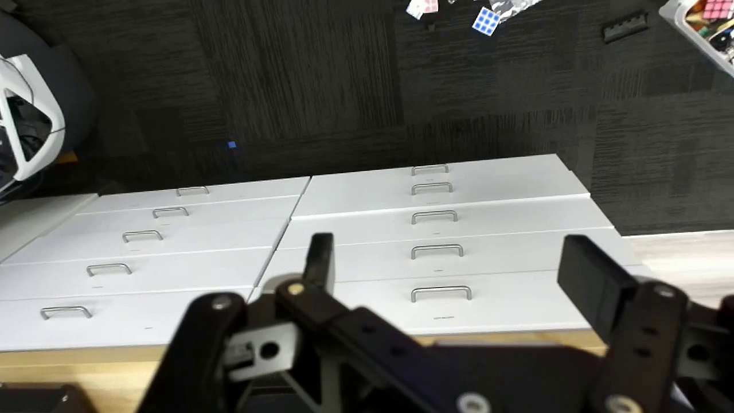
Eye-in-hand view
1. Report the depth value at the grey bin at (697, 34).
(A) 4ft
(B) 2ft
(A) 4ft
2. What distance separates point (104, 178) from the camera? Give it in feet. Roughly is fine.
5ft.
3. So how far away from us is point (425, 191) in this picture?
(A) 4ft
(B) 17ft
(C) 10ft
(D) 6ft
(A) 4ft
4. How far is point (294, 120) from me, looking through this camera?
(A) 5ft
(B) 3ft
(A) 5ft
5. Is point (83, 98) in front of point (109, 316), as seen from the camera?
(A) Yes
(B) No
(B) No
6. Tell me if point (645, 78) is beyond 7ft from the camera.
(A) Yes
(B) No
(B) No
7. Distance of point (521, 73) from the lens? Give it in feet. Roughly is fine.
4ft.
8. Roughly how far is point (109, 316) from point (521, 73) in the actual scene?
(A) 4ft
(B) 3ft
(A) 4ft
